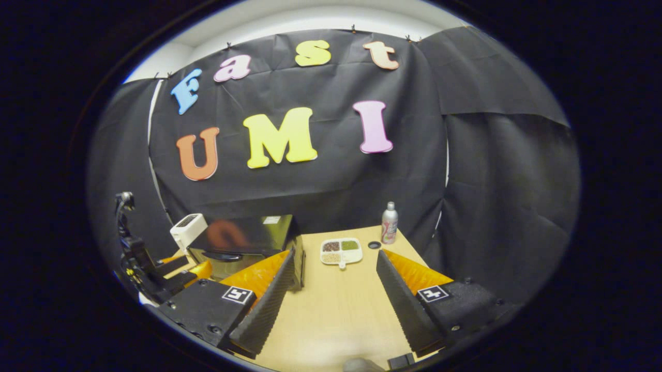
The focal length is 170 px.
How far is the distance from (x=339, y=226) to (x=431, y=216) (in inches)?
20.87

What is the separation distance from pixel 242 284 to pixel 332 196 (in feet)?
2.278

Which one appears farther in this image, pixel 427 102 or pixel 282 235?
pixel 427 102

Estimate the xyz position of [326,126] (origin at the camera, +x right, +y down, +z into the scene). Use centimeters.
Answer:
(-2.8, -31.9, 68.6)

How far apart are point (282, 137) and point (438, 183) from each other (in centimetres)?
82.8

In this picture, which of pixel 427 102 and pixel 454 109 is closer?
pixel 454 109

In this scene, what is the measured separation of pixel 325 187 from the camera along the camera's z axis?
757 mm

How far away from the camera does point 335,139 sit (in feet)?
2.299

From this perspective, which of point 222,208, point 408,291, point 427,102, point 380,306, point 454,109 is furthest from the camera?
point 222,208

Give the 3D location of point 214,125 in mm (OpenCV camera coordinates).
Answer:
(-624, -385, 632)

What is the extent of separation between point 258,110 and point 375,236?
851mm

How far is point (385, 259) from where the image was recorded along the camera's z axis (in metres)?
0.122

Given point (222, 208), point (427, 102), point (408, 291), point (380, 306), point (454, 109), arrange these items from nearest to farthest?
1. point (408, 291)
2. point (380, 306)
3. point (454, 109)
4. point (427, 102)
5. point (222, 208)

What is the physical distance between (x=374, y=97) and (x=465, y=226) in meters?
0.826

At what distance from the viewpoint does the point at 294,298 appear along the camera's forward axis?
14.89 inches

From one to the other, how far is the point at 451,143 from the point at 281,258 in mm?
883

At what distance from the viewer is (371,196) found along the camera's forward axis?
773 millimetres

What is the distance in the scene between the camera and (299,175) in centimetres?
74.0

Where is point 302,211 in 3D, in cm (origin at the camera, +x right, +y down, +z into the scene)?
(-14.9, 11.7, 78.6)

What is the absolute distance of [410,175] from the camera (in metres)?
0.746

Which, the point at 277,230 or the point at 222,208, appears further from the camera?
the point at 222,208

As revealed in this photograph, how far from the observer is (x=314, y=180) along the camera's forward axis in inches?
29.42

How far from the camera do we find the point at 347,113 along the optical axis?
2.206 feet
